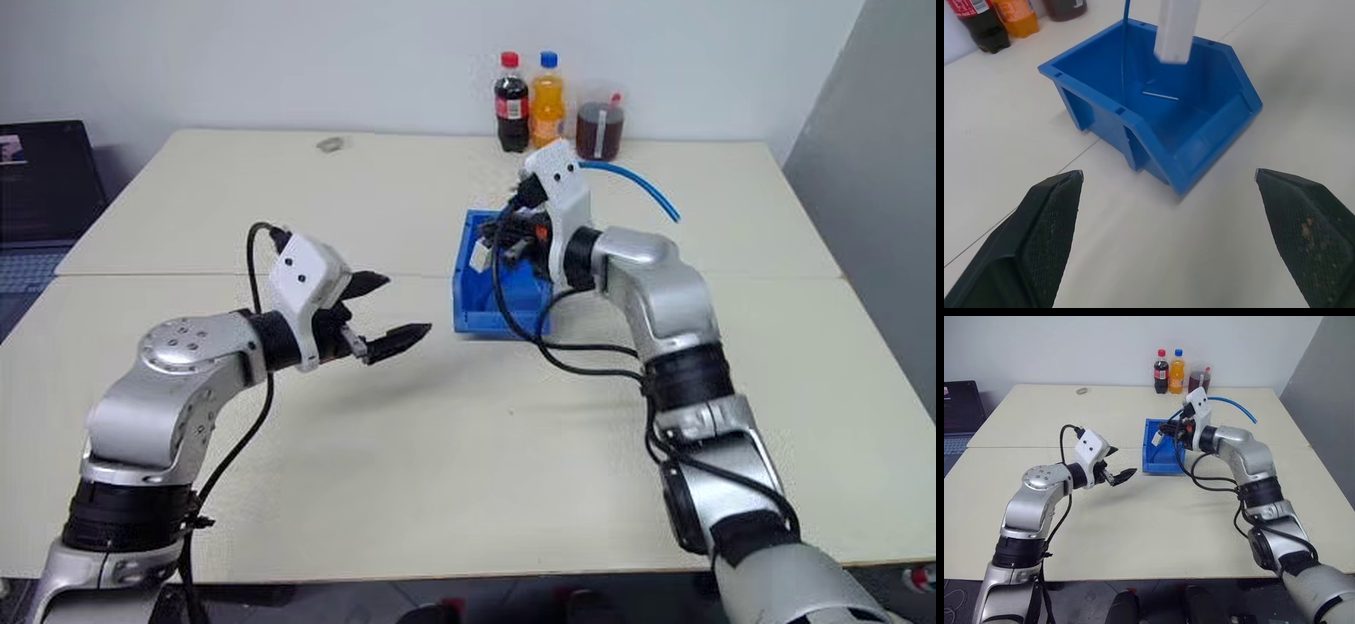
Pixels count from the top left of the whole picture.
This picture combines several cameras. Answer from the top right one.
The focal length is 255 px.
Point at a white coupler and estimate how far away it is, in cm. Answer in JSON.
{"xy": [1175, 33], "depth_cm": 17.9}
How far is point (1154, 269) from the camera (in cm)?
18.9
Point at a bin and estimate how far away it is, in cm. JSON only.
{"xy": [1137, 125], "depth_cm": 18.1}
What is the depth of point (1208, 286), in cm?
17.2
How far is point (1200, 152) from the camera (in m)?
0.207
